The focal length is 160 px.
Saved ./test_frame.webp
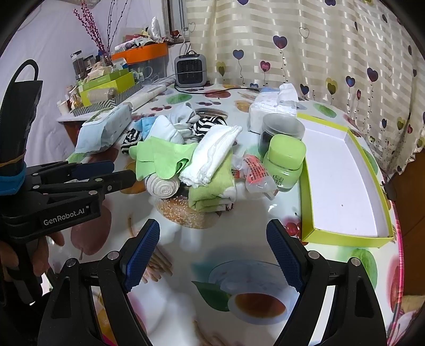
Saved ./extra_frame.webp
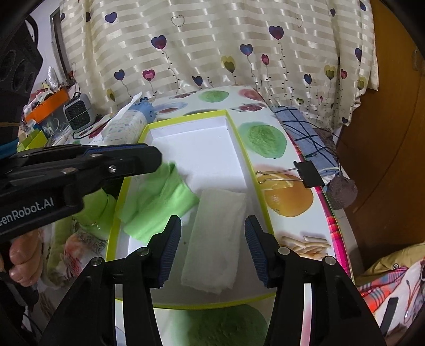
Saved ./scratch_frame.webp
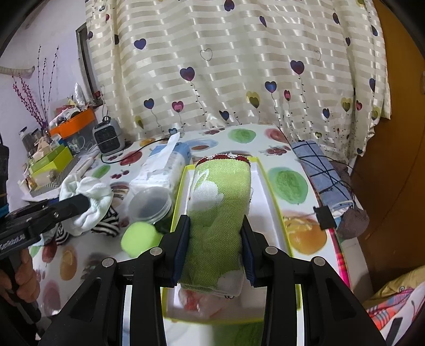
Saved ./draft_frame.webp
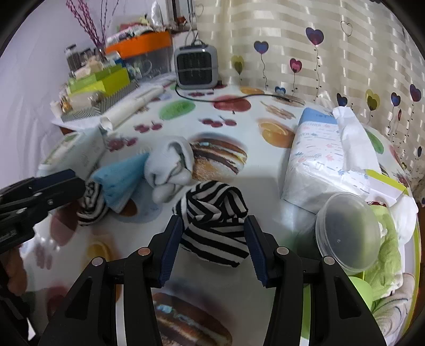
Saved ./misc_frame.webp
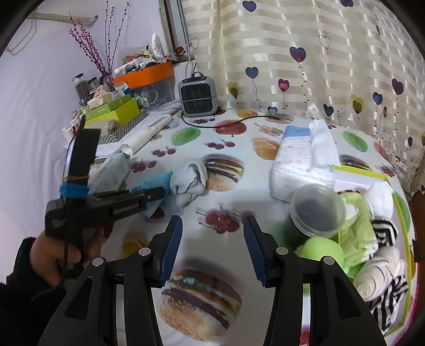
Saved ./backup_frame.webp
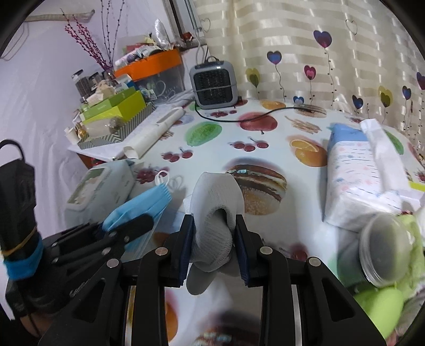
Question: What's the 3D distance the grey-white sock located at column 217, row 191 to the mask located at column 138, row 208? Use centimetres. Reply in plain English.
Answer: Estimated: 8.7 cm.

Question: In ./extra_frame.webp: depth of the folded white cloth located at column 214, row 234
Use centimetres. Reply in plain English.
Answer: 14.6 cm or so.

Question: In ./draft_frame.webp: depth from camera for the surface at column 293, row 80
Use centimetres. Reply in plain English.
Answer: It's about 41.6 cm away.

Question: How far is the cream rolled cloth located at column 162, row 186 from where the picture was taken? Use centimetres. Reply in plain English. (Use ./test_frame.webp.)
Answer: 18.0 cm from the camera.

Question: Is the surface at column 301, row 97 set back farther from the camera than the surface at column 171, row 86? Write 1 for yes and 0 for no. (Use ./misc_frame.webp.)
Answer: 0

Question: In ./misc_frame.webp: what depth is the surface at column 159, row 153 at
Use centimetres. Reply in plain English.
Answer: That's 38.7 cm.

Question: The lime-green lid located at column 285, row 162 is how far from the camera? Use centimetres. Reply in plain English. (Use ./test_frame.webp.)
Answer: I'd estimate 17.7 cm.

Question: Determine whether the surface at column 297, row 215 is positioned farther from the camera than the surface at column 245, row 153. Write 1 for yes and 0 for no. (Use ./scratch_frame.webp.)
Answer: 0

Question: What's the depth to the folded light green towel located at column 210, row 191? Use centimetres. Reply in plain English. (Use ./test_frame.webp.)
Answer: Its depth is about 17.7 cm.

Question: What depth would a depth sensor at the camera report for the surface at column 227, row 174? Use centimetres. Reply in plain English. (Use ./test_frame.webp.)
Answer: Estimated at 19.1 cm.

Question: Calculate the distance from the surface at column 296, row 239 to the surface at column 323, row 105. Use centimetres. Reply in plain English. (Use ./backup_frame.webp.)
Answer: Roughly 50.2 cm in a straight line.

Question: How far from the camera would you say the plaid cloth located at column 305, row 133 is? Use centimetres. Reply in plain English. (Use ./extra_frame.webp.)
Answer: It's roughly 53.7 cm from the lens.

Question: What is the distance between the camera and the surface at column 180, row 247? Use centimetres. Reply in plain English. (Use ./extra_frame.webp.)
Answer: Roughly 15.4 cm from the viewpoint.

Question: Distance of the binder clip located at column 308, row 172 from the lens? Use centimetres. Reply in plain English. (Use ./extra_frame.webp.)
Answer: 20.1 cm, roughly.

